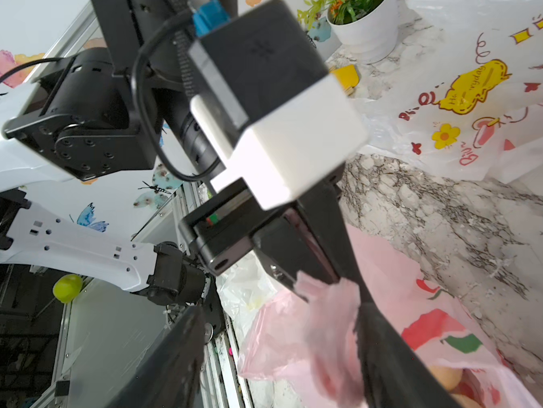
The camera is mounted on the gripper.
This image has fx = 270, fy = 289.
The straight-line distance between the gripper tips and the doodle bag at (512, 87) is sixteen inches.
